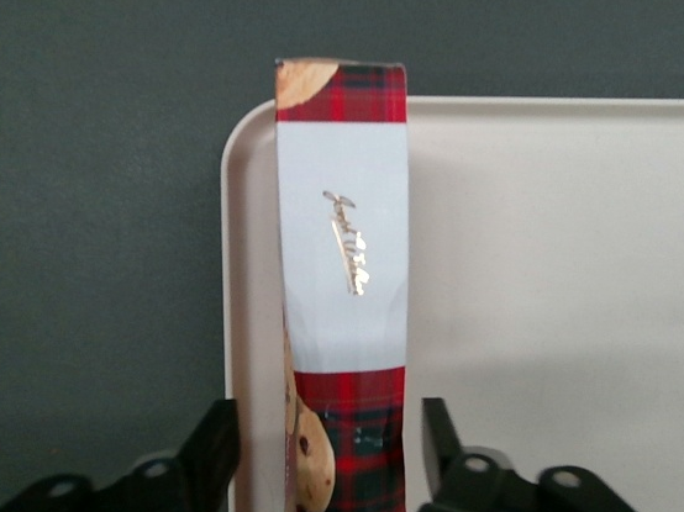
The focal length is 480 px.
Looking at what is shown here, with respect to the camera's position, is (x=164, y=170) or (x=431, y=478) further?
(x=164, y=170)

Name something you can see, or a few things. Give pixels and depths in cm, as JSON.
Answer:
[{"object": "red cookie box", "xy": [342, 326], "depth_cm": 13.9}]

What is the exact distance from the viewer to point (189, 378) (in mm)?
222

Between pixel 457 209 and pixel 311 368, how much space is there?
4.92 inches

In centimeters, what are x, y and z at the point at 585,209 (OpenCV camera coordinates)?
(12.2, -2.3, 23.4)

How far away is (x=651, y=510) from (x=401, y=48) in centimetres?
25.9

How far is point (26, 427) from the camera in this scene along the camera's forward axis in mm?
218

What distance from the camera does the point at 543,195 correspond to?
233 millimetres

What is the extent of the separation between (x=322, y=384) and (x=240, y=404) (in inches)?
3.82

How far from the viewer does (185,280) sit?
0.734 ft

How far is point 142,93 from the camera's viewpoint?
22.5 cm

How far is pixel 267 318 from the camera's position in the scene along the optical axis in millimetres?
224

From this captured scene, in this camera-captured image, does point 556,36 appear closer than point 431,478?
No

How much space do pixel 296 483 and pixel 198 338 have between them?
100 millimetres

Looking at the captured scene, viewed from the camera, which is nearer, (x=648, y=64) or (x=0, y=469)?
(x=0, y=469)

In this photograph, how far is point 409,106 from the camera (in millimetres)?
226

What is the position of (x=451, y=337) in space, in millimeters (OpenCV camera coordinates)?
(53, 39, 228)

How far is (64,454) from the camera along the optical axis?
21.8 cm
